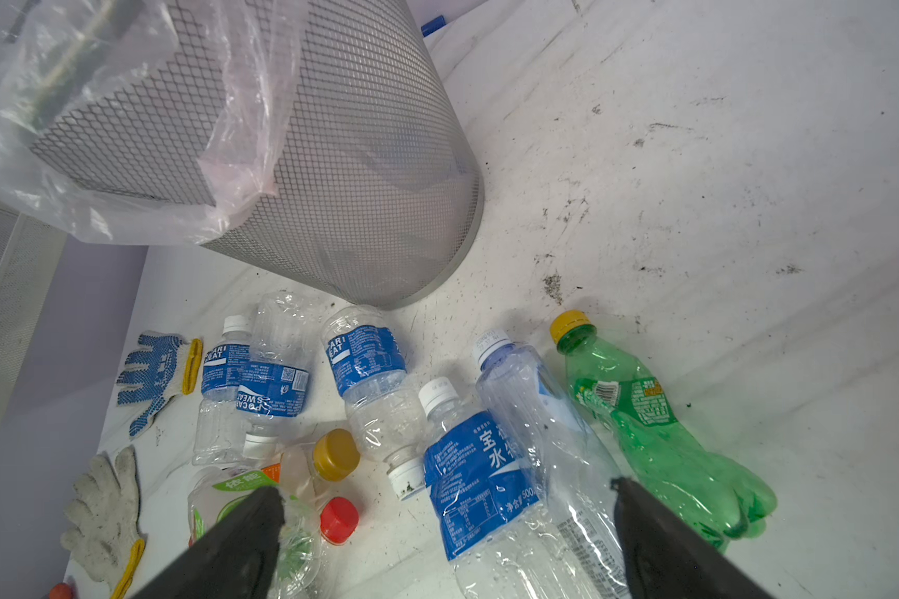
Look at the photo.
- Cutting a strip off one side of this photo to lose the yellow cap at (336,455) but keep the green bottle at (706,487), which side should I cut, left or right?
- Left
- Suppose someone mistakenly exchanged the positions of the green bottle at (706,487) and the yellow cap at (336,455). Would the green bottle at (706,487) end up on the left or right of the yellow cap at (336,455) from this camera's view?
- Left
- Considering only the green bottle at (706,487) and the yellow cap at (336,455), is the yellow cap at (336,455) in the foreground or the background?
- The background
- Pulled directly away from the camera, would the green bottle at (706,487) lead the way ahead of the yellow cap at (336,455)?
- No
